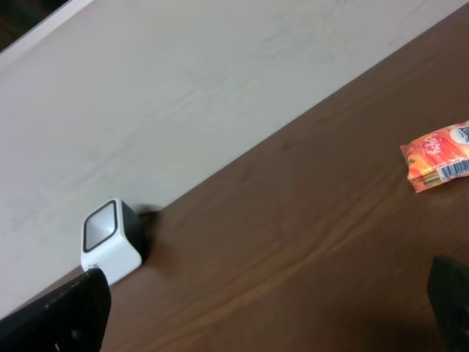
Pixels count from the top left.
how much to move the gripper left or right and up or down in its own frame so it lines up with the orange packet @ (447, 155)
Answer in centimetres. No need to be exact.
It's 17 cm to the right and 3 cm down.

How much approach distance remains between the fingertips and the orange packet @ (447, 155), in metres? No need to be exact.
Close to 0.20 m.

